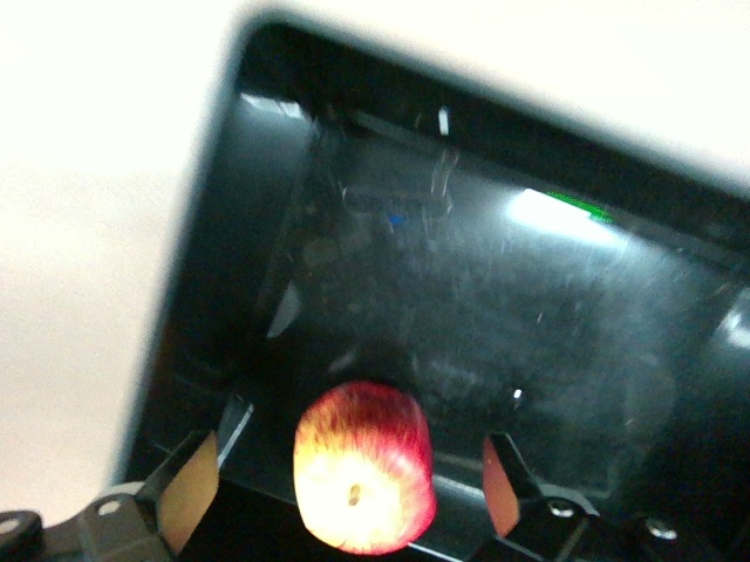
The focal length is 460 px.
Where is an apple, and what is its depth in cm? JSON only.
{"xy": [363, 450], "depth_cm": 18.4}
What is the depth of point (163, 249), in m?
0.246
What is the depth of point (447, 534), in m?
0.264
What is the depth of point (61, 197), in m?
0.244
